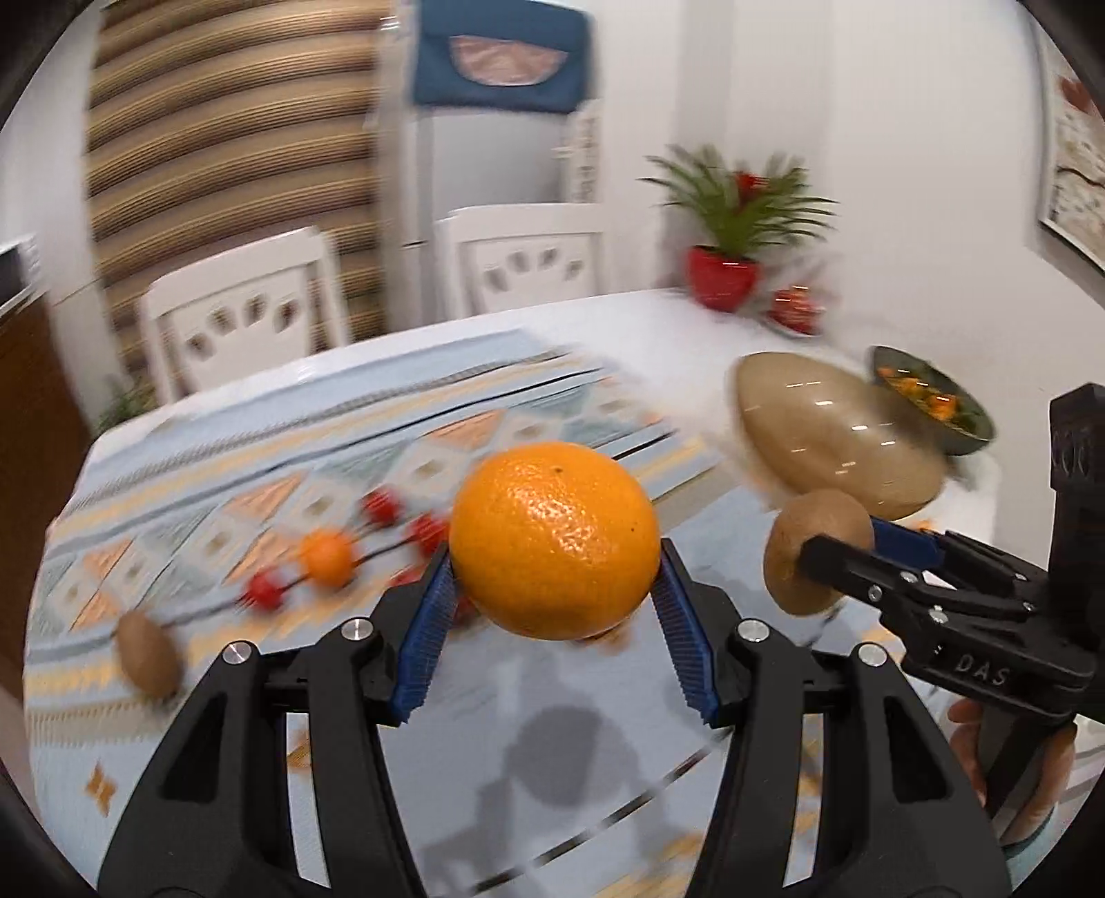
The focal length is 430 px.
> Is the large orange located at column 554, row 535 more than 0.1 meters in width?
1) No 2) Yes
1) No
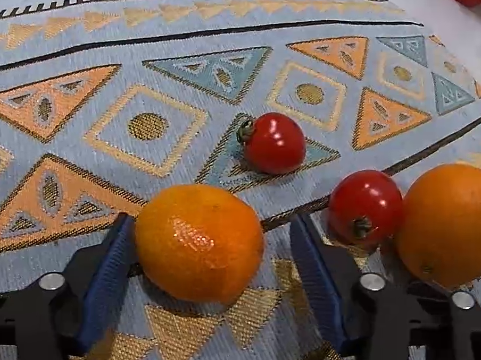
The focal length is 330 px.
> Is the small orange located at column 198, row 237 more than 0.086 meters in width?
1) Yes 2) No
2) No
